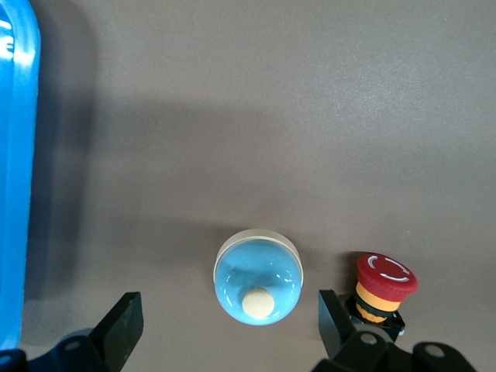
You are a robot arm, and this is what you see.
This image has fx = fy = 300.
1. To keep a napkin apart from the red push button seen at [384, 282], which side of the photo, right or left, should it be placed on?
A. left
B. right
A.
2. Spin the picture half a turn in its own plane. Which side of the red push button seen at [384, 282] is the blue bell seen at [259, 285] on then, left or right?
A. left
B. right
B.
